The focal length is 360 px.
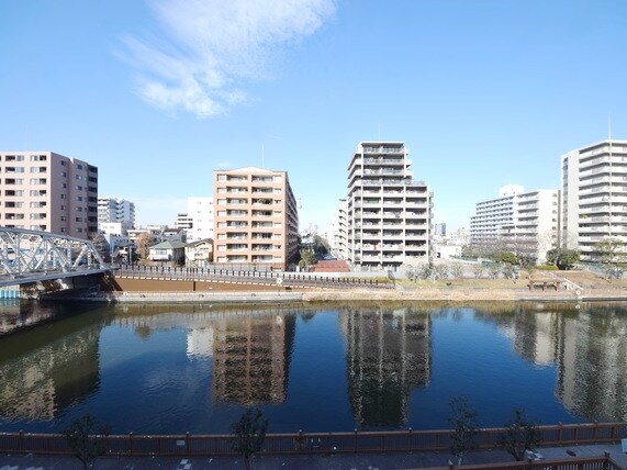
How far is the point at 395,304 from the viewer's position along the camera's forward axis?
4729 cm

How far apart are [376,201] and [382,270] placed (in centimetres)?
1379

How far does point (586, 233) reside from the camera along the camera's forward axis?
253ft

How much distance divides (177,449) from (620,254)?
8413cm

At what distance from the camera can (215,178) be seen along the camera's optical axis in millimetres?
63288

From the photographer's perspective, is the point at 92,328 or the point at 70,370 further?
the point at 92,328

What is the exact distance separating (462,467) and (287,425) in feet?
31.1

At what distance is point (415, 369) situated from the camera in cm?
2544

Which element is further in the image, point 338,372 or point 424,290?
point 424,290

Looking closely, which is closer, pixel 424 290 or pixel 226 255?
pixel 424 290

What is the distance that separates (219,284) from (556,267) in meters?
63.0

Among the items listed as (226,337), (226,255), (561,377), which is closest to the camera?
(561,377)

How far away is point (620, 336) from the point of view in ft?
111

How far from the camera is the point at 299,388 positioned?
22556 millimetres

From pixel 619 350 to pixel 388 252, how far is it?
134 ft

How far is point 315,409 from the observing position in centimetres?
1964

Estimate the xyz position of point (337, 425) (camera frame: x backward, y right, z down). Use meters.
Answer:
(-17.80, 1.20, 9.40)

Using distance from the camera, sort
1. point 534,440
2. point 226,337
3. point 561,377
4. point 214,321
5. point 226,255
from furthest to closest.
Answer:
point 226,255, point 214,321, point 226,337, point 561,377, point 534,440

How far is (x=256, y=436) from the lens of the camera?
11.9 m

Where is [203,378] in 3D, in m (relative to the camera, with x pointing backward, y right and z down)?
(-23.96, -7.25, 9.48)

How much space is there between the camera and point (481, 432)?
13267 millimetres

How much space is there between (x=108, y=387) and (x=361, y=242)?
167ft

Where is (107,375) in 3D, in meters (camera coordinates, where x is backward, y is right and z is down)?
(-24.87, -14.12, 9.59)
